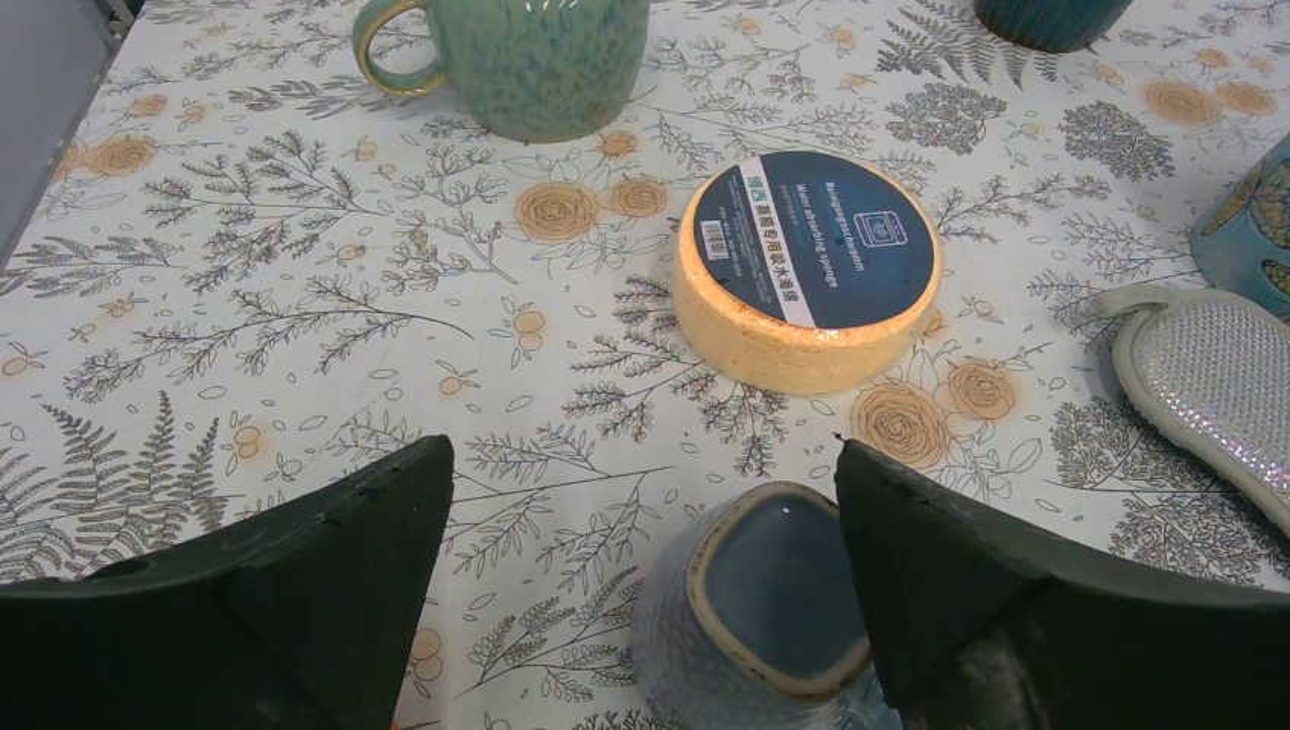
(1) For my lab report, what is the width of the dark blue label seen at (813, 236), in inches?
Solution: 3.7
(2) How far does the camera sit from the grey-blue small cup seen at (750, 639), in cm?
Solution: 13.4
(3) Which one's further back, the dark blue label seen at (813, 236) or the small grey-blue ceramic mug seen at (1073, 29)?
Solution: small grey-blue ceramic mug
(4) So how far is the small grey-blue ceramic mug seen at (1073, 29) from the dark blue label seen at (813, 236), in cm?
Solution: 26.4
